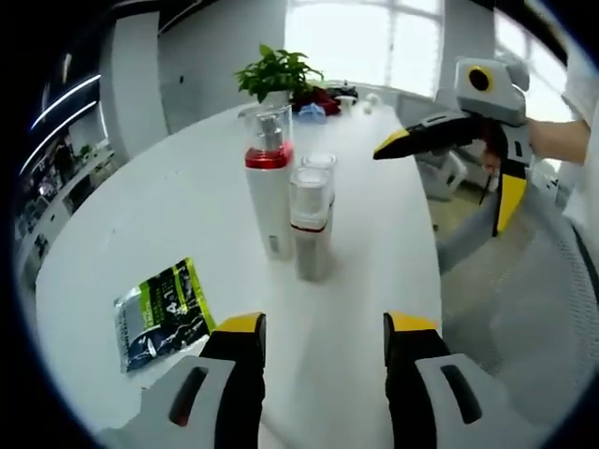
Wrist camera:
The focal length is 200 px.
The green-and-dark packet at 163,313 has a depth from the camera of 16 cm.
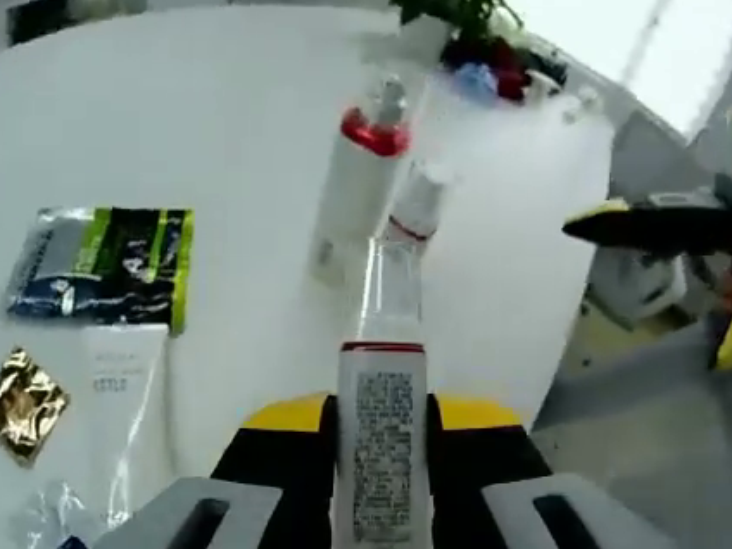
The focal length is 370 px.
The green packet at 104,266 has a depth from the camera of 22 cm.
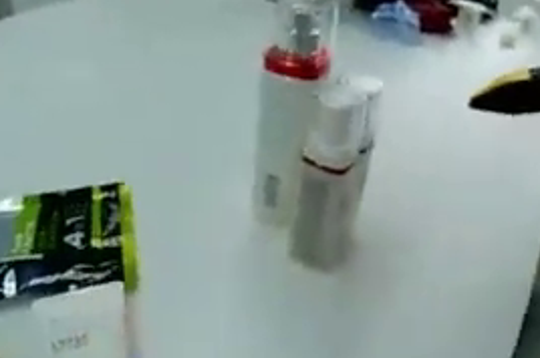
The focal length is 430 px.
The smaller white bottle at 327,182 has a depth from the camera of 25 cm.
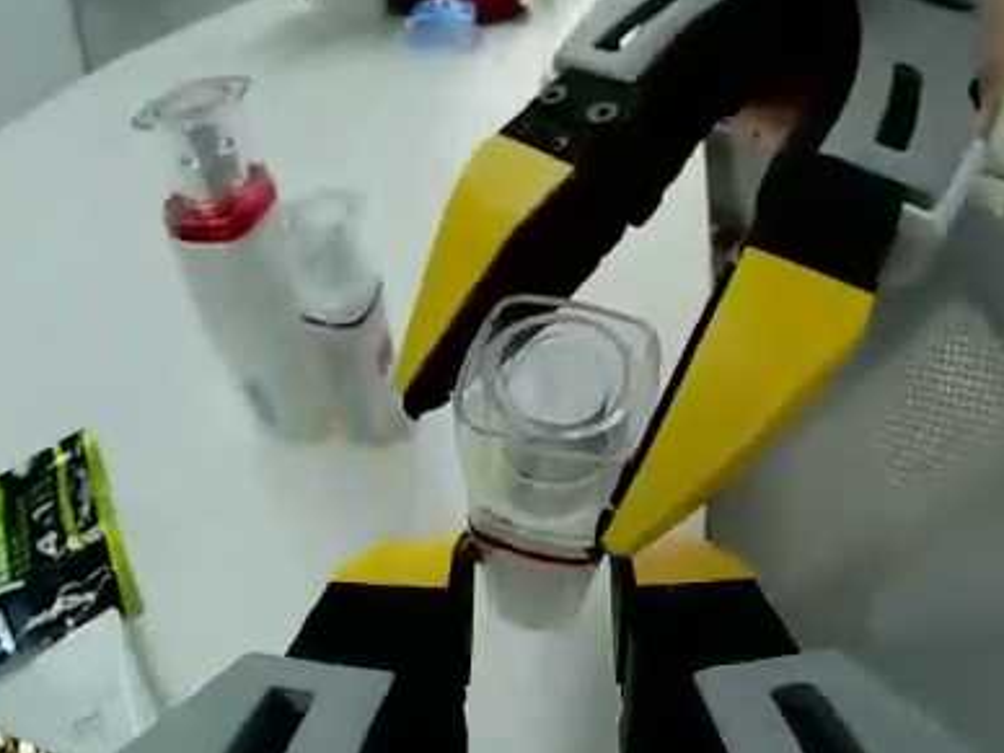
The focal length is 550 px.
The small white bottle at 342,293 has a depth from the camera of 18 cm.
